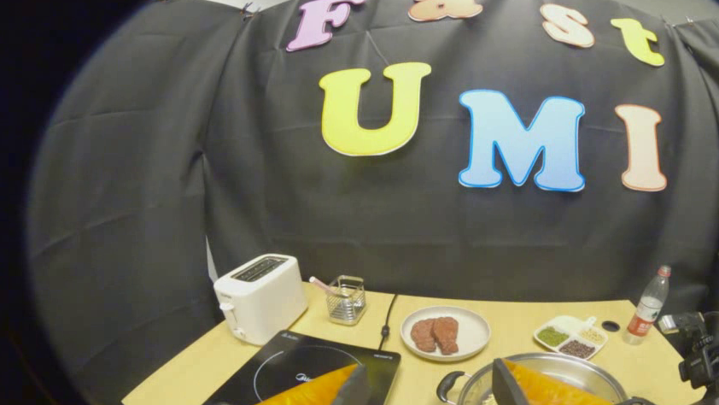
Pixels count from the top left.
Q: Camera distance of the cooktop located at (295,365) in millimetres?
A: 433 millimetres.
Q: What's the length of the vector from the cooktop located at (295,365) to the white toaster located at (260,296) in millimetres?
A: 193 millimetres.
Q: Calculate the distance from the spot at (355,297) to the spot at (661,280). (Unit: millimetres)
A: 805 millimetres.
